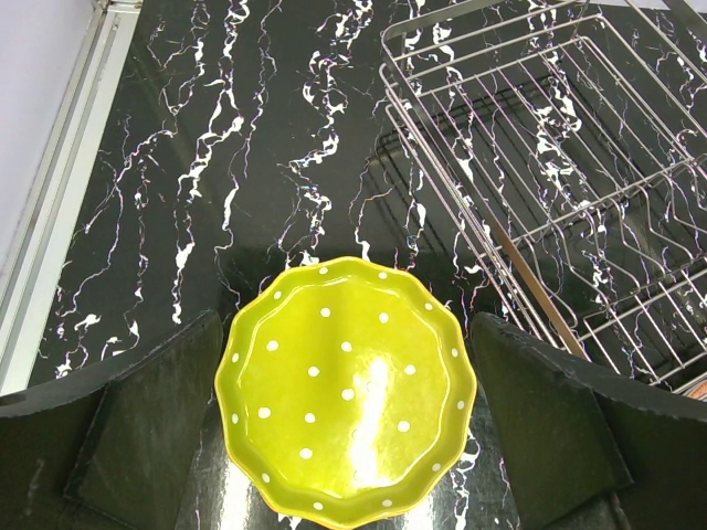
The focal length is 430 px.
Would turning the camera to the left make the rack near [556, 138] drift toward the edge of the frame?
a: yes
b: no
a
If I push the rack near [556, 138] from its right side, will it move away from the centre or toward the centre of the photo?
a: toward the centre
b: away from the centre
a
